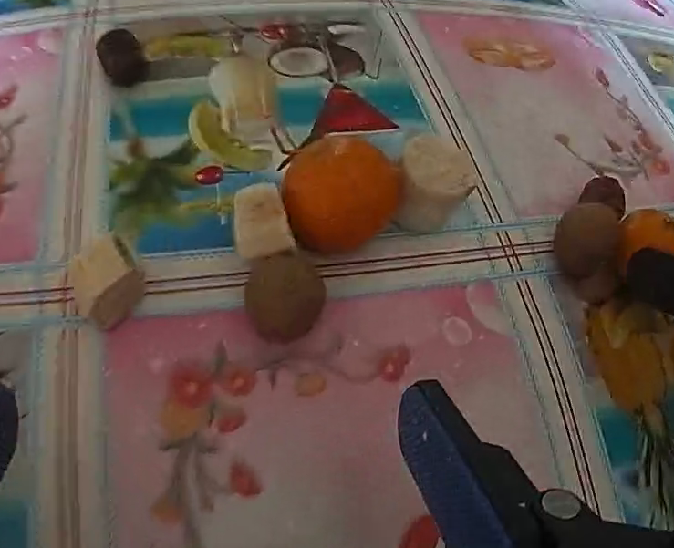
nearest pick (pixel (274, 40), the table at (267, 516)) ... the table at (267, 516)
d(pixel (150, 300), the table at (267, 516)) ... 2.8 inches
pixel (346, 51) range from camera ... 9.2 inches
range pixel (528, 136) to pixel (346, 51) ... 3.4 inches
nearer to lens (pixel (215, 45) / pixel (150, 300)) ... pixel (150, 300)
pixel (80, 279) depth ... 5.3 inches
